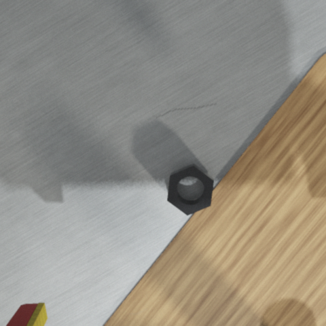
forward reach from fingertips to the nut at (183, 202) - 4.9 centimetres.
